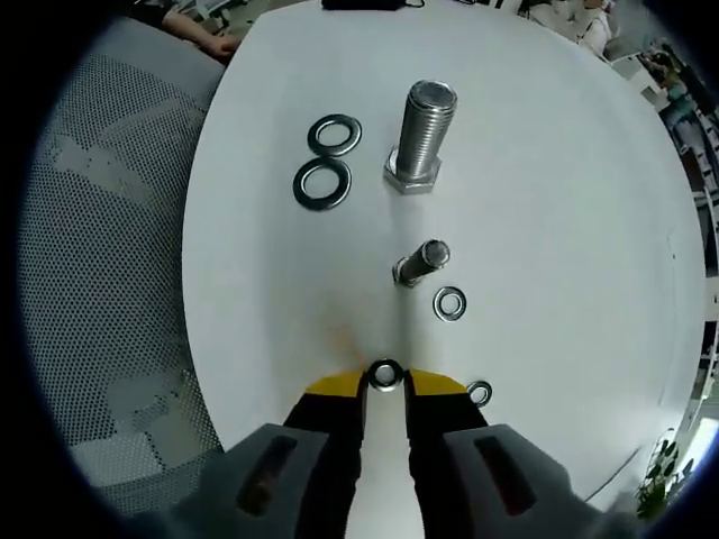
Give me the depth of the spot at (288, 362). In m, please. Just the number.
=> 0.125
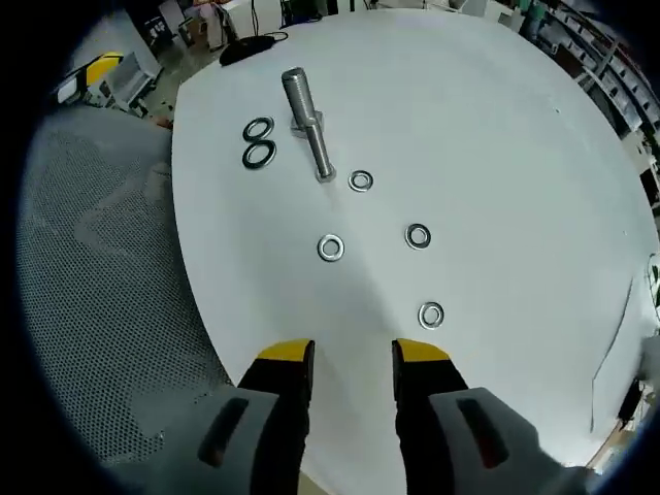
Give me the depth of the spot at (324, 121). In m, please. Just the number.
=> 0.190
